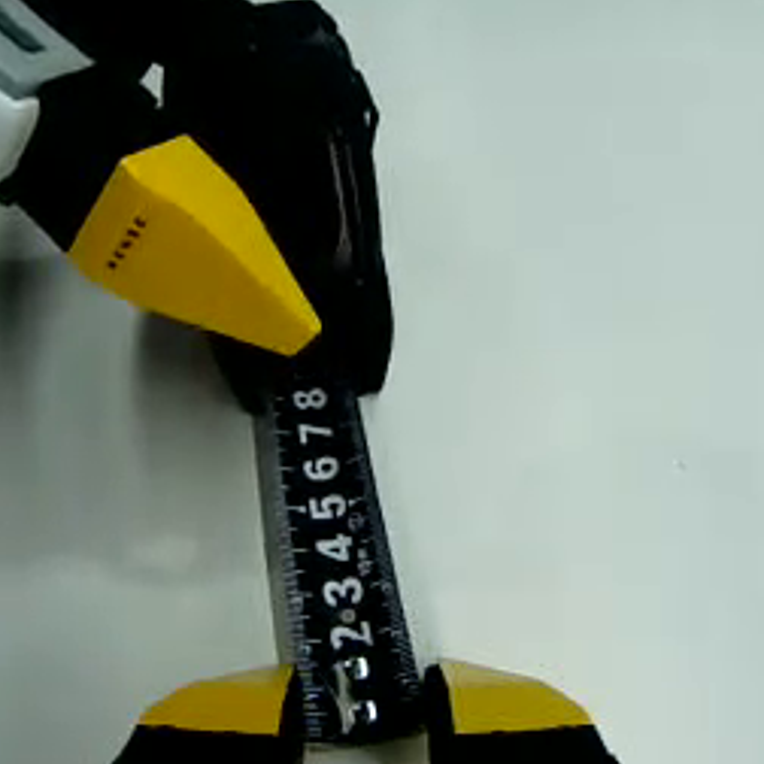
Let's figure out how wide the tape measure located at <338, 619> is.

2.4 cm

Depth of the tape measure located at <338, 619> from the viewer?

11.9 cm

